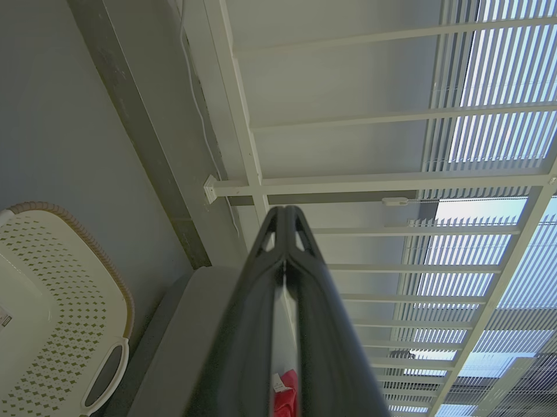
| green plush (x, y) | Not in view. |
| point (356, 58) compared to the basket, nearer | The basket. |
